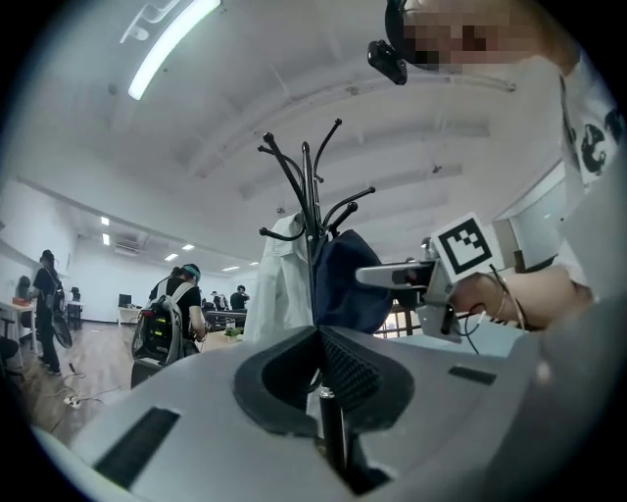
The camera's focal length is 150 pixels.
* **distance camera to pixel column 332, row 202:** 13.4ft
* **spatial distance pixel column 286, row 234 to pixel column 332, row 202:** 12.9ft
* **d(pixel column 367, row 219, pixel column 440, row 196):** 8.1ft
